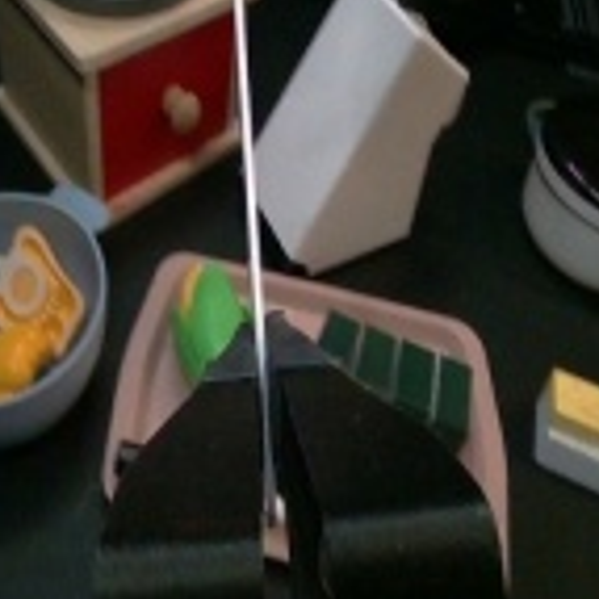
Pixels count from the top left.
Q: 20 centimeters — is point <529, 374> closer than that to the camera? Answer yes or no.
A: No
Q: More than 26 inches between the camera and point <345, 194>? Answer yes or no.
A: No
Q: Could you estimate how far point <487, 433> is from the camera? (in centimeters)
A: 36.4 centimeters
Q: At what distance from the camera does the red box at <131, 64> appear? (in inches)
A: 15.1 inches
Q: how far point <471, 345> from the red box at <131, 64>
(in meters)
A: 0.236 meters
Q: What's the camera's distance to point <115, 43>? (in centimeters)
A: 36.2 centimeters
